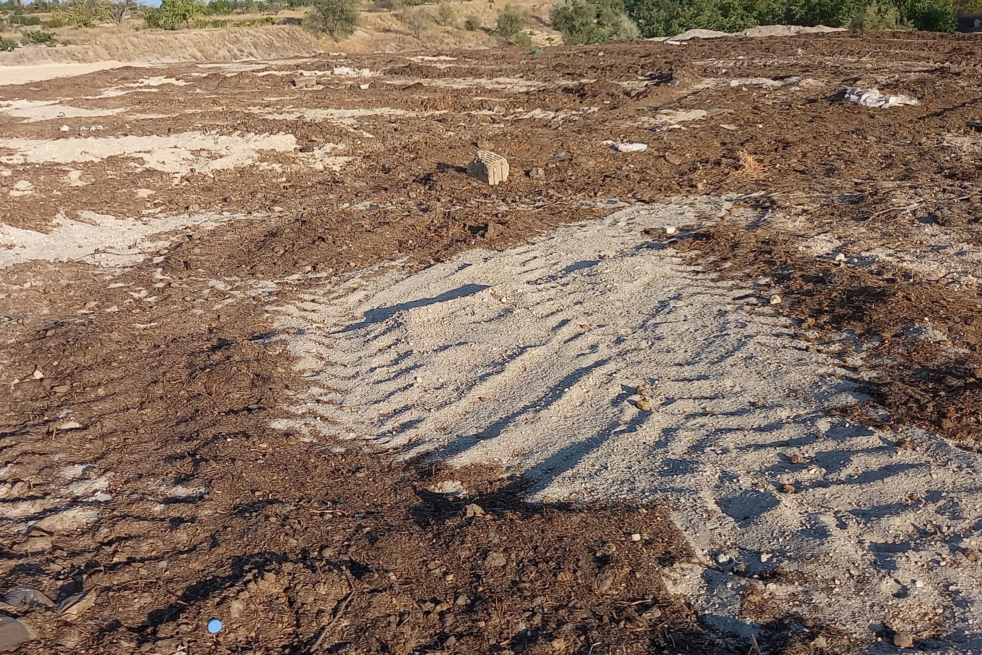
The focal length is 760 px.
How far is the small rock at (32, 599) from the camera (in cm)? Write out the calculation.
Edge pixels: (2, 600), (53, 602)
Actual size ≈ 21.1 cm
Size in pixels = √((53 − 2)² + (602 − 600)²) = 51 px
Depth = focal length × actual size ÷ size in pixels = 760 × 21.1 ÷ 51 = 314.4 cm
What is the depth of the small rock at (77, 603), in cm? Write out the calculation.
Edge pixels: (60, 616), (95, 590)
Actual size ≈ 18.1 cm
Size in pixels = √((95 − 60)² + (616 − 590)²) = 44 px
Depth = focal length × actual size ÷ size in pixels = 760 × 18.1 ÷ 44 = 312.6 cm
